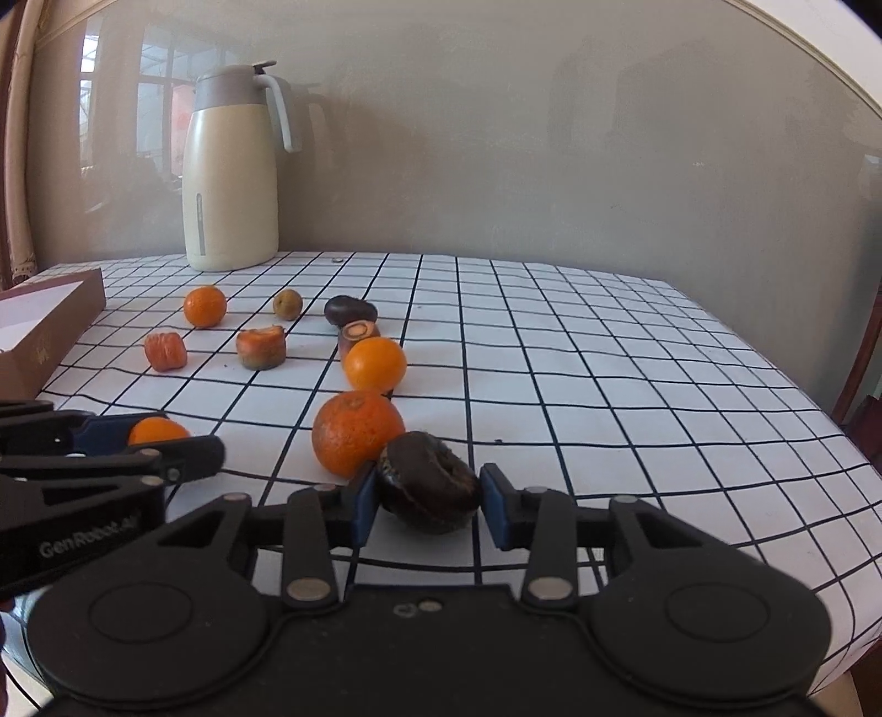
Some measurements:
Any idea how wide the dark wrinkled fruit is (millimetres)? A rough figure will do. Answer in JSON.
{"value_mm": 37}
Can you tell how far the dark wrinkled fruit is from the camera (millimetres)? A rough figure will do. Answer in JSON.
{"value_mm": 127}
